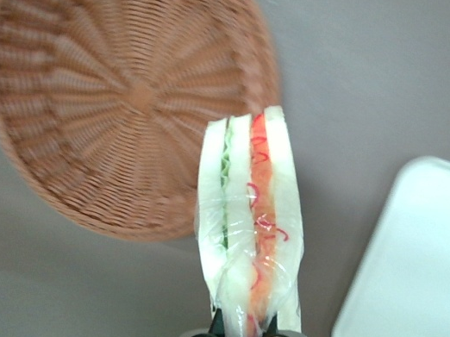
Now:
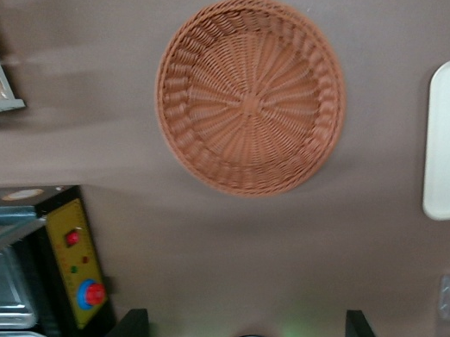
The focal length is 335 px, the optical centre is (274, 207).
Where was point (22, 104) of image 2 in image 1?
out of view
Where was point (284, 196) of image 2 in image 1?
[151, 244]
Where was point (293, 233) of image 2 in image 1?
[148, 297]
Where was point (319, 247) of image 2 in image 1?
[177, 331]
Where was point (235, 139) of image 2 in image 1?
[105, 137]
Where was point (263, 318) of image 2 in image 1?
out of view
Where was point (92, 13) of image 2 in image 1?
out of view
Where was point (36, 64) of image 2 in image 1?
out of view
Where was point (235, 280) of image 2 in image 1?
[48, 329]
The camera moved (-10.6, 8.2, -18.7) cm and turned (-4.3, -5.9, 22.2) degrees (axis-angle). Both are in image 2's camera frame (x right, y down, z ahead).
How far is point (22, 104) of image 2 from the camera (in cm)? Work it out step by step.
In image 1: out of view, so can't triangulate
Depth by eye ≈ 58.4 cm
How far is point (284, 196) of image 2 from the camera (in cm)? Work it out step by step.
In image 1: (151, 244)
Lens distortion: small
Corrected for the turn = (151, 244) rotated by (4.3, 5.9, -22.2) degrees = (206, 254)
Parallax in x = 206 − 284 = -78 px
Pixels from centre = 206 − 274 = -68 px
Depth = (focal length × move right − pixels from centre × move ahead) ÷ parallax = (335 × (-10.6) − (-68) × (-18.7)) ÷ (-78) = (-3551 − 1271.6) ÷ (-78) = -4822.6 ÷ (-78) = 61.8 cm
